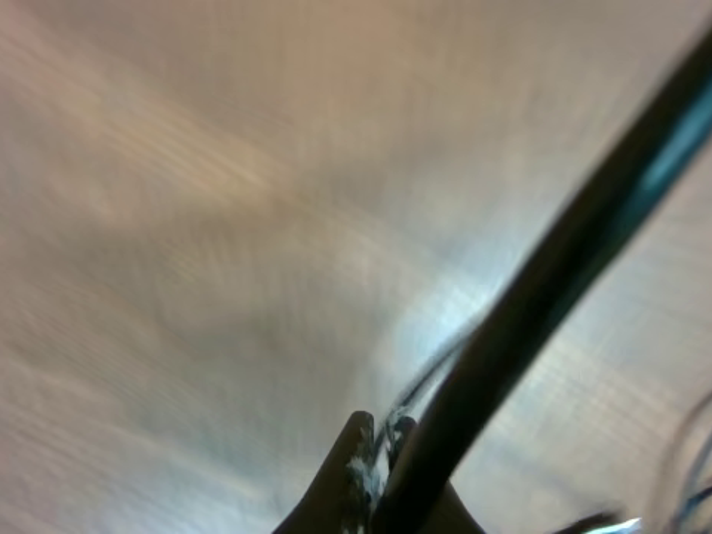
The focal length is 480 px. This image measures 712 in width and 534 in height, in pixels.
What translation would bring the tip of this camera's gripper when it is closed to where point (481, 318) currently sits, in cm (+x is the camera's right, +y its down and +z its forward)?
(6.7, -0.4, 18.2)

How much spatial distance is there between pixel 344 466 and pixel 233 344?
218mm

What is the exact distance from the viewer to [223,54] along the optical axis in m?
0.287

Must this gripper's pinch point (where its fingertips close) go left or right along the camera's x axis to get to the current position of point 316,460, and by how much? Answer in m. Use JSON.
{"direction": "left", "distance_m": 0.028}

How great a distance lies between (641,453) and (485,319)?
12.3 cm

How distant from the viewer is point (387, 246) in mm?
280

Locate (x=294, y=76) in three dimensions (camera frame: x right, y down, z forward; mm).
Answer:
(-36, -112, 286)

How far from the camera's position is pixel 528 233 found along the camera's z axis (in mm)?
279

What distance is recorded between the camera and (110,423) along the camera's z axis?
0.904 ft

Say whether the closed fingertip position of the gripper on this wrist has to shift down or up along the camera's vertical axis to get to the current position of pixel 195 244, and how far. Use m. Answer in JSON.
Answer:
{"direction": "up", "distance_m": 0.047}

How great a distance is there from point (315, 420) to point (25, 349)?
165mm

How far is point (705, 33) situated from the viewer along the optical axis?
11.22 inches

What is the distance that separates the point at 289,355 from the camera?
27.7cm

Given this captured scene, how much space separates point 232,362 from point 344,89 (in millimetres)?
171

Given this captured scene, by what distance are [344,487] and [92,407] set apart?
0.260 m

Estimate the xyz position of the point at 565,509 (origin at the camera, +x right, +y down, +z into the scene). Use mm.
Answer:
(122, 141, 270)

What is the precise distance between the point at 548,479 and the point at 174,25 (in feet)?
1.125

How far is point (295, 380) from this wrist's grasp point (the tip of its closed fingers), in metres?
0.188

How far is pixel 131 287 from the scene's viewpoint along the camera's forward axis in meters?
0.280

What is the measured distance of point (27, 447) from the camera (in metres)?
0.275

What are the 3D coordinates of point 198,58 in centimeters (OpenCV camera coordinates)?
(-9.2, -12.1, 28.7)

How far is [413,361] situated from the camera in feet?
0.906
